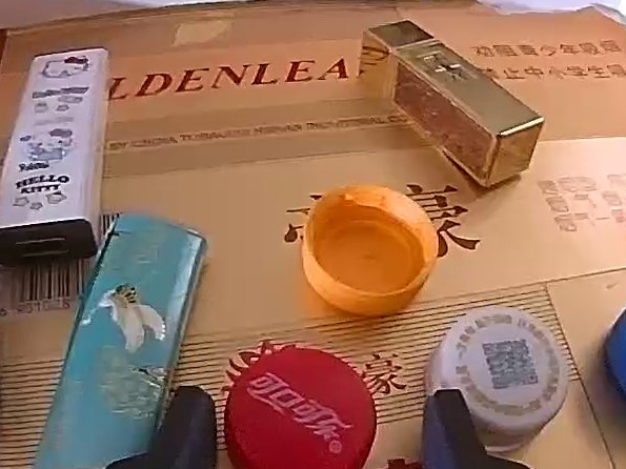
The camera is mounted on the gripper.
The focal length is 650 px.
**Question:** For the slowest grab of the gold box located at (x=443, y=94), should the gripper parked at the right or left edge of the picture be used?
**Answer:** Left

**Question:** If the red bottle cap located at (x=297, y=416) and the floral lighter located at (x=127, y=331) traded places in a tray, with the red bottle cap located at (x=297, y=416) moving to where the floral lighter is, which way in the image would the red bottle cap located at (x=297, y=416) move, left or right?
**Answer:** Left

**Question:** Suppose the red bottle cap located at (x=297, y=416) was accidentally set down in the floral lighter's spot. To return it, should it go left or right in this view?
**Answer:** Right

